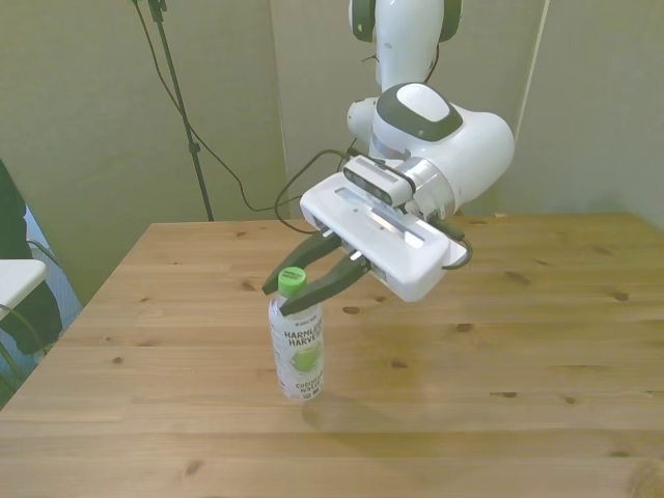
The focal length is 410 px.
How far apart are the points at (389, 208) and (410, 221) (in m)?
0.029
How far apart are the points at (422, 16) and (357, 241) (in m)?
0.378
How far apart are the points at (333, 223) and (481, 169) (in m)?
0.180
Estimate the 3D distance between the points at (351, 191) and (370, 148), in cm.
8.6
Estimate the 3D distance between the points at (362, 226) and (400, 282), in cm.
8.8
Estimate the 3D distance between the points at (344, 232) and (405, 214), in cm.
6.9
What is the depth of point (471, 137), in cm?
46.8
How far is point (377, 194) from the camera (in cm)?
45.9
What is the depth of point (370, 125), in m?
0.519
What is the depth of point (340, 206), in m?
0.476
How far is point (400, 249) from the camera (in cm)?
41.1
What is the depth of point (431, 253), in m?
0.398
